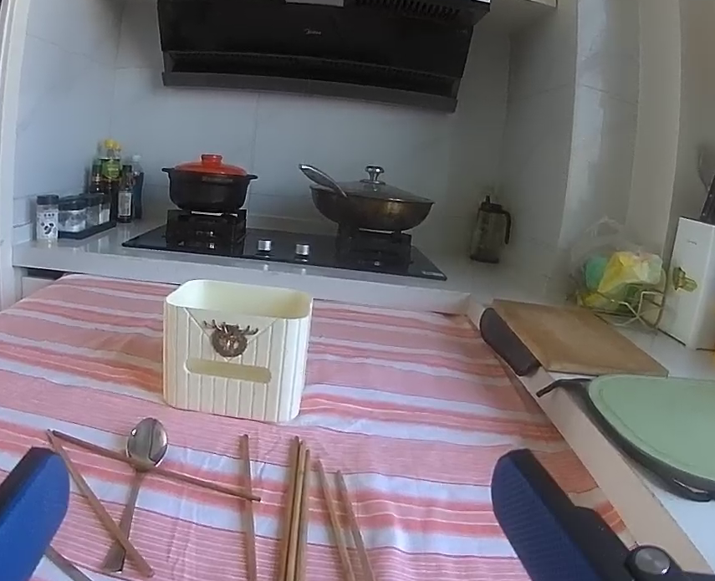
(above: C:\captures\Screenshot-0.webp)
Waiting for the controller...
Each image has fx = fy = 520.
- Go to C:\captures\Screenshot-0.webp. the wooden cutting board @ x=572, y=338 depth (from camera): 773 mm
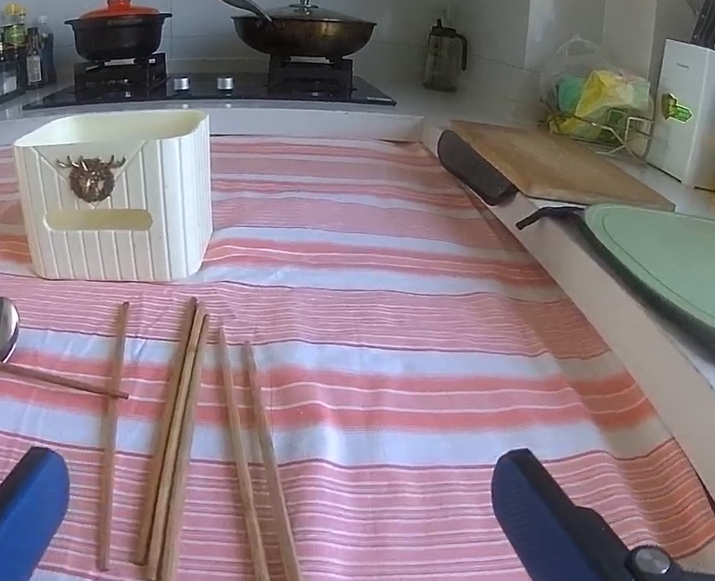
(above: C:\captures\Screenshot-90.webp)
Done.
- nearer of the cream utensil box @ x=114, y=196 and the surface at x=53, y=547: The surface at x=53, y=547
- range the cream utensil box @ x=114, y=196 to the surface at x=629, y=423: 420 mm
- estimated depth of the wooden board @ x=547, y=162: 604 mm
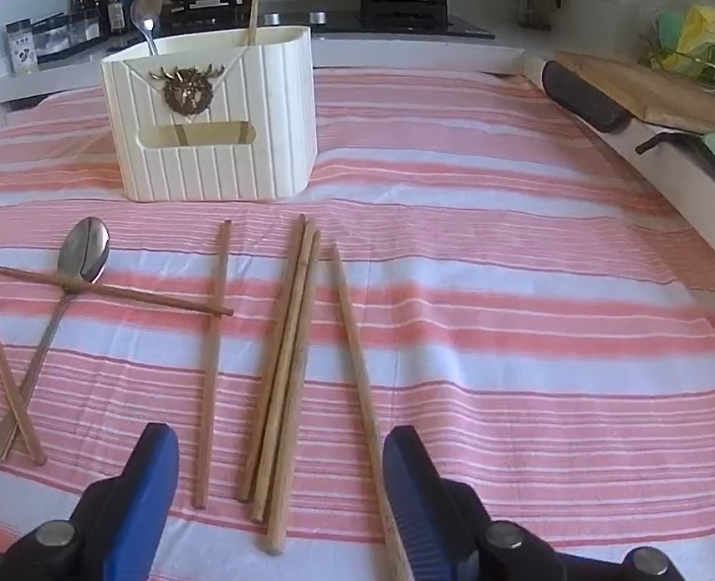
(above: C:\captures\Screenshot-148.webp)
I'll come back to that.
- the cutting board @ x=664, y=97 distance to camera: 486 mm
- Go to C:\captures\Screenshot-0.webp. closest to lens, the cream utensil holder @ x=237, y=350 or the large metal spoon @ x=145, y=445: The large metal spoon
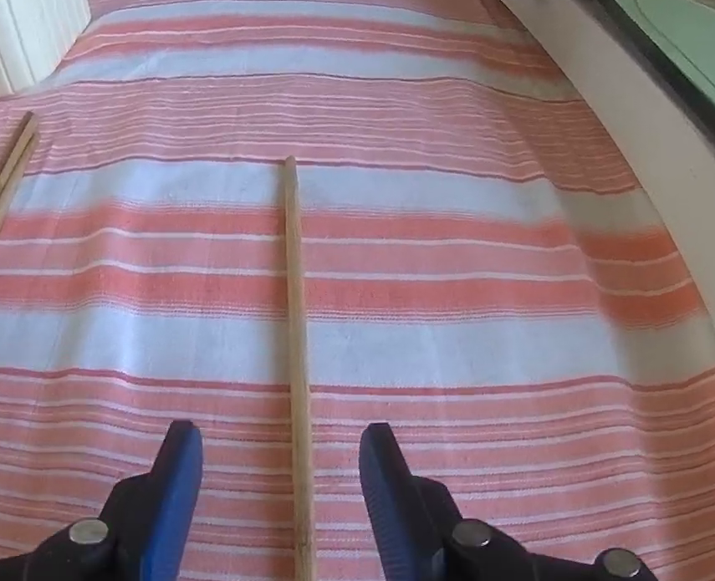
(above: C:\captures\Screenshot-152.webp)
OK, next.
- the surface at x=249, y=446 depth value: 149 mm
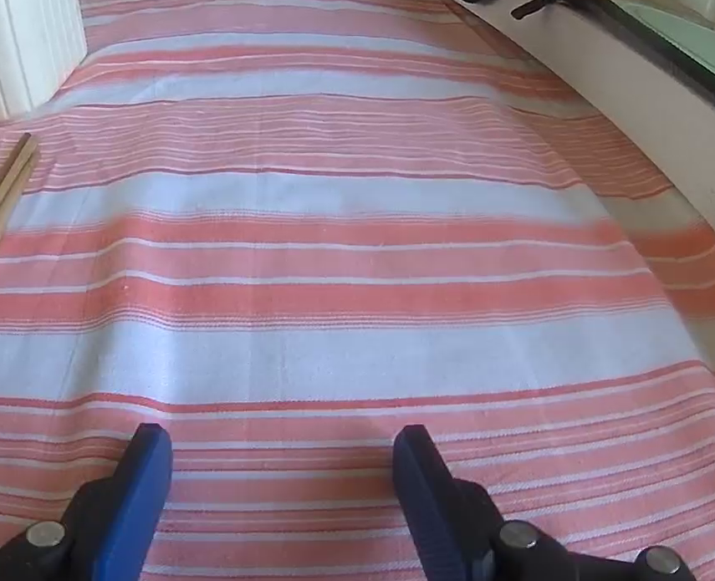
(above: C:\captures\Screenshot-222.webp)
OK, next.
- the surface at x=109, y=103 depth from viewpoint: 250 mm
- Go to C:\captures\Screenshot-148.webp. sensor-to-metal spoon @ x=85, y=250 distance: 306 mm
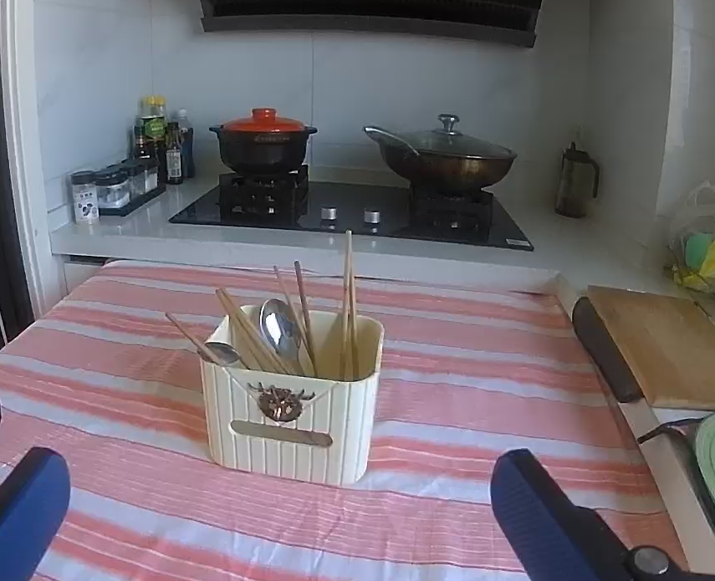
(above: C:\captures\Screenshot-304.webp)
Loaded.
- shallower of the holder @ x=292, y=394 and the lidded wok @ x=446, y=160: The holder
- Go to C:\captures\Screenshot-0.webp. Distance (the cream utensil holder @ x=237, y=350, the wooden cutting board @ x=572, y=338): 530 mm
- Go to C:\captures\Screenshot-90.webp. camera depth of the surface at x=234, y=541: 216 mm
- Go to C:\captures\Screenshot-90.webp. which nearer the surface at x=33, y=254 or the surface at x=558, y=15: The surface at x=33, y=254
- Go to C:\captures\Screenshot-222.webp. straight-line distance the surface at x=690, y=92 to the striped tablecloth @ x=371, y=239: 175 mm
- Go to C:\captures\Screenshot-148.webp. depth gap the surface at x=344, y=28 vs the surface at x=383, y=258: 537 mm
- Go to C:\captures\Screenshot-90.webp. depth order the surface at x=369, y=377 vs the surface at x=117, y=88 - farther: The surface at x=117, y=88
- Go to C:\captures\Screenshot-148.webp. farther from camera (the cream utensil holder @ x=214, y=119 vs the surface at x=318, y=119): The surface at x=318, y=119
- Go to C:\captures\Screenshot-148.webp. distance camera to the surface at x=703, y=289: 310 mm
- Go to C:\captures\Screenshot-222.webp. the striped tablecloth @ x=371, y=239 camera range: 183 mm
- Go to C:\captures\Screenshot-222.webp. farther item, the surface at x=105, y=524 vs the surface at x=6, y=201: The surface at x=6, y=201
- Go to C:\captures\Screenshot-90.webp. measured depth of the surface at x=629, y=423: 317 mm
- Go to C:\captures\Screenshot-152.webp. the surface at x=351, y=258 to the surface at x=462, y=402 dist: 69 mm
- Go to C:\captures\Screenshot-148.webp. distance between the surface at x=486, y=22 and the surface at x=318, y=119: 857 mm
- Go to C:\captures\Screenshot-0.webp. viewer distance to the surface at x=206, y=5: 1208 mm
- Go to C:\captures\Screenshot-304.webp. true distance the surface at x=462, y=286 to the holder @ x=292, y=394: 560 mm
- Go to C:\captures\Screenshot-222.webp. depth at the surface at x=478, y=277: 174 mm
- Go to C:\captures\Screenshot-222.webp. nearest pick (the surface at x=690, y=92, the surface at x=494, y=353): The surface at x=494, y=353
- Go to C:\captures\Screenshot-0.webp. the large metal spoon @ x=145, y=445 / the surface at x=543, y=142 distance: 1196 mm
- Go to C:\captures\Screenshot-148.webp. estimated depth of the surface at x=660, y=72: 639 mm
